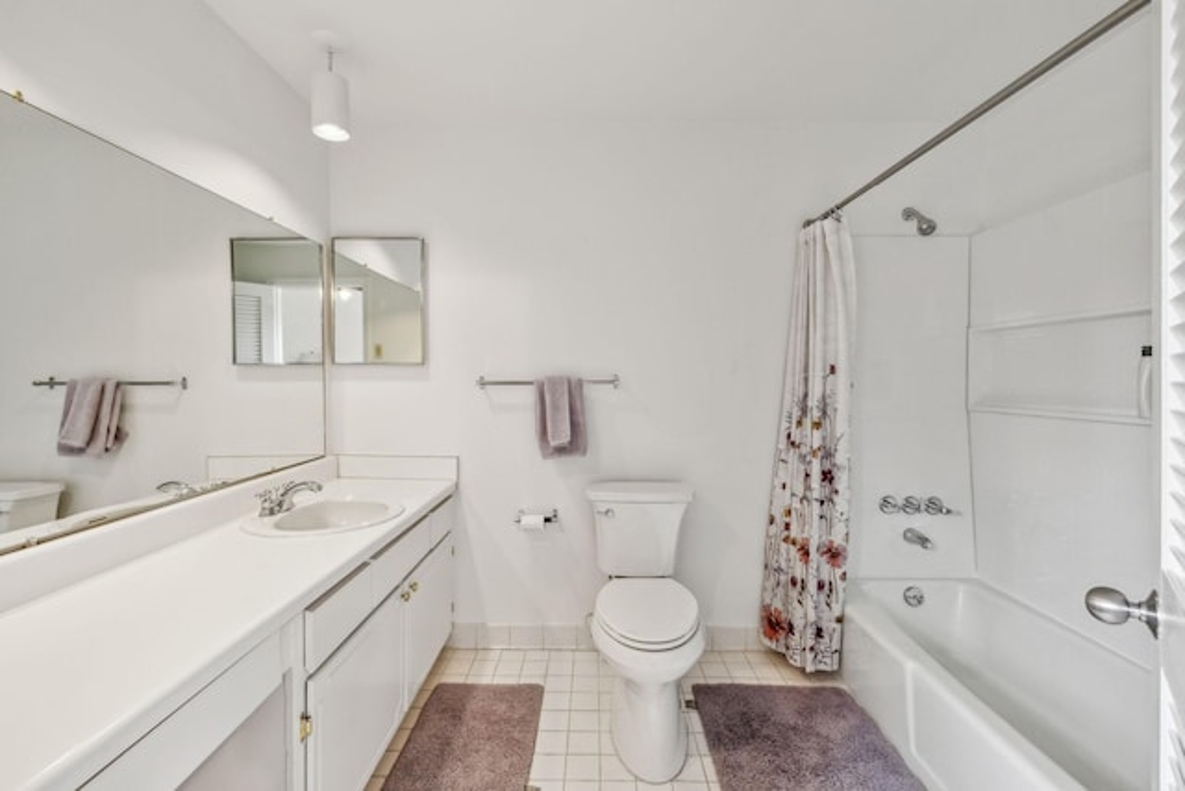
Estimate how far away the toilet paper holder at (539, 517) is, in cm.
203.1
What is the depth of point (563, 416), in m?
1.952
